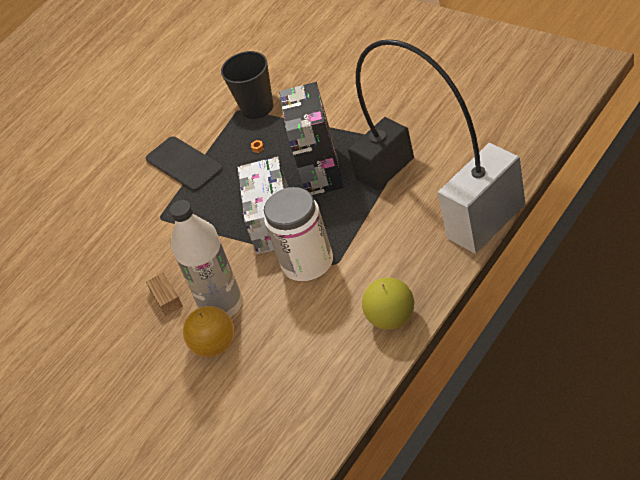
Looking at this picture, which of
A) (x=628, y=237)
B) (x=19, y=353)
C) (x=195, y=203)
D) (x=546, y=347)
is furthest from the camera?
(x=195, y=203)

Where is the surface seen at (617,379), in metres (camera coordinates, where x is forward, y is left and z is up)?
(1.907, -0.465, -0.218)

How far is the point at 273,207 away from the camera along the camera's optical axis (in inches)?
70.42

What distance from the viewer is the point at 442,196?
1776 mm

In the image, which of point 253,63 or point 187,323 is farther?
point 253,63

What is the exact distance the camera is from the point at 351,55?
7.198ft

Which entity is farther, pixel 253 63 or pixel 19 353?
pixel 253 63

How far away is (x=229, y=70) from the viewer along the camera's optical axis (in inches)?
83.05

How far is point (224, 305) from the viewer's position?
1821mm

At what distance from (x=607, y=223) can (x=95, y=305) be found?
0.800 m

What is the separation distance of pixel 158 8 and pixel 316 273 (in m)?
0.830

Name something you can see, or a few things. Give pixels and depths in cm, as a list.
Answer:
- jar (298, 234): 177.4 cm
- box (311, 138): 188.5 cm

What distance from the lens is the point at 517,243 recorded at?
2.838 m

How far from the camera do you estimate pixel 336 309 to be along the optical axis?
1809 mm

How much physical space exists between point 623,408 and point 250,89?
2.672 feet

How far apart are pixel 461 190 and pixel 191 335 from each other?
1.454ft

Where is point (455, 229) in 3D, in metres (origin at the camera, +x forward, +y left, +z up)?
(1.814, -0.202, 0.016)

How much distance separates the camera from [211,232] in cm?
174.4
